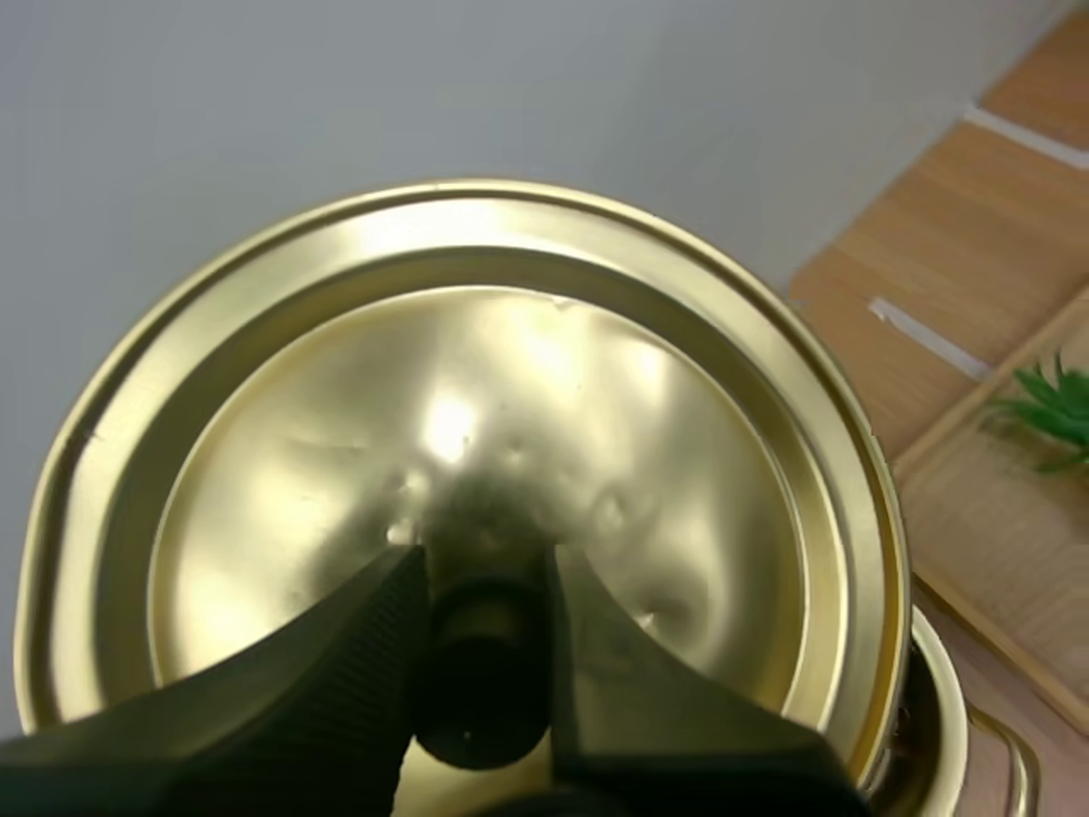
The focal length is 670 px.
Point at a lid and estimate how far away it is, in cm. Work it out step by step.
Position in the image: (535, 353)
Edge pixels: (57, 439), (894, 497)
Size in pixels = sqrt((894 - 57)^2 + (497 - 439)^2) = 839 px
Real size ≈ 17.1 cm
Distance = focal length * real size / size in pixels = 670 * 17.1 / 839 = 13.7 cm
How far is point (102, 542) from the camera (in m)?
0.130
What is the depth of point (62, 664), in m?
0.129
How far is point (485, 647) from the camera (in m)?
0.114
